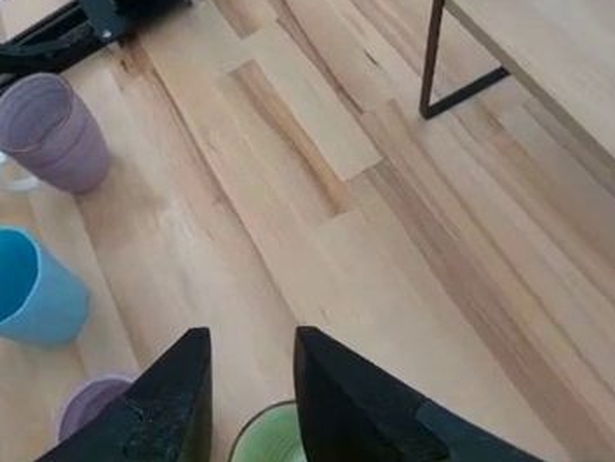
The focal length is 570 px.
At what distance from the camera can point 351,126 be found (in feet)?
1.771

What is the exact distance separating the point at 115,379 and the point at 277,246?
0.628ft

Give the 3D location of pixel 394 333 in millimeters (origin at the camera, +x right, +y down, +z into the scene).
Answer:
(65, 80, 456)

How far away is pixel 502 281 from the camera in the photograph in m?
0.462

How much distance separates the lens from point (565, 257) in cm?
46.5

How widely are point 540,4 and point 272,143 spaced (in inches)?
9.70

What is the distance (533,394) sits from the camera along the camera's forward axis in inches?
16.79

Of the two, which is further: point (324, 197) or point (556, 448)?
point (324, 197)

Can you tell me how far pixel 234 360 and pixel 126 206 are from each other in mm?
193

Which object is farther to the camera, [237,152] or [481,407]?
[237,152]

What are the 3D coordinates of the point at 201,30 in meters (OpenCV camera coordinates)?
(-0.118, -0.221, 0.619)

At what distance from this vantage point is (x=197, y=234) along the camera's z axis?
0.516m

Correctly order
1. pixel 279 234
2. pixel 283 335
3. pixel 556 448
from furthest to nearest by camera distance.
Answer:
pixel 279 234
pixel 283 335
pixel 556 448

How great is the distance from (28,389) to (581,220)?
0.482 m

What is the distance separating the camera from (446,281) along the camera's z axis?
1.535 feet

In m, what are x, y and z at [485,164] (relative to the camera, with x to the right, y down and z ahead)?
(0.144, -0.054, 0.505)

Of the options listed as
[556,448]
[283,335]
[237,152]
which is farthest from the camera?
[237,152]

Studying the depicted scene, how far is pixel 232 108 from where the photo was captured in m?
0.569

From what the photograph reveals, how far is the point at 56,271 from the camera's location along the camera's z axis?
17.46 inches

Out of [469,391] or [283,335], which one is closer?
[469,391]

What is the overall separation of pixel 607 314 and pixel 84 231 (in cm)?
44.5

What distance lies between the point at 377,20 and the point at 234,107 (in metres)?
0.164

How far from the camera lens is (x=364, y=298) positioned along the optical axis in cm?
47.1
